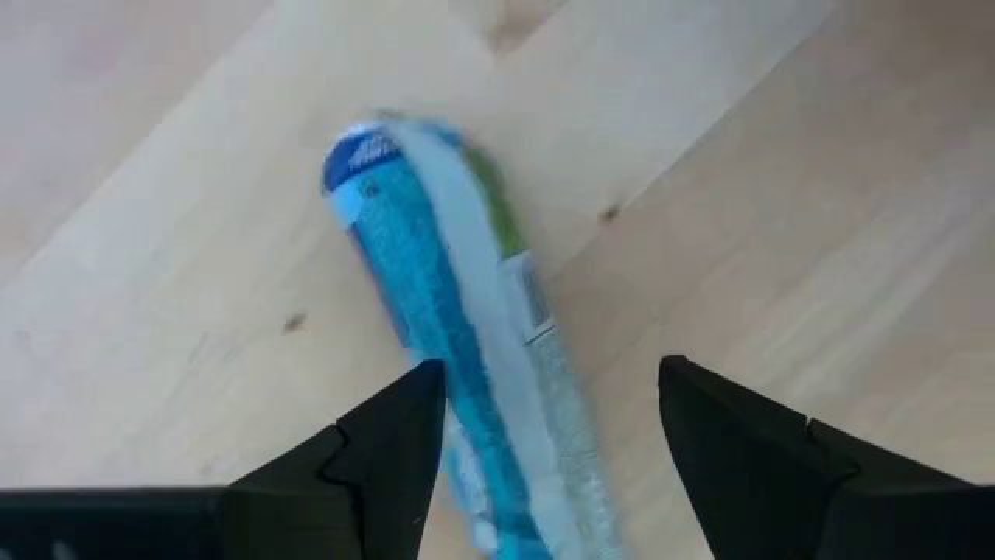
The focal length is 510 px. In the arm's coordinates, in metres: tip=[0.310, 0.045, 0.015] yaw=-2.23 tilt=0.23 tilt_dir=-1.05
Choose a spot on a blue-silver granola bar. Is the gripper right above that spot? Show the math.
Blue-silver granola bar: at (451, 311)
Where the gripper would land: (547, 372)
Error right in the picture ≈ -0.020 m
Error up in the picture ≈ 0.013 m
Picture right, in the arm's axes = (cos(yaw), sin(yaw)) = (cos(-2.23), sin(-2.23)) = (-0.612, -0.790)
Picture up, in the arm's axes = (-sin(yaw), cos(yaw)) = (0.790, -0.612)
Move = error right * picture right + error up * picture up = -0.020 * (-0.612, -0.790) + 0.013 * (0.790, -0.612) = (0.023, 0.008) m
Target = tip + move = (0.310, 0.045) + (0.023, 0.008) = (0.333, 0.053) m
Distance to move = sqrt(0.023^2 + 0.008^2) = 0.024 m
Lined up (within 0.02 m)? 0.024 >= 0.02, so no
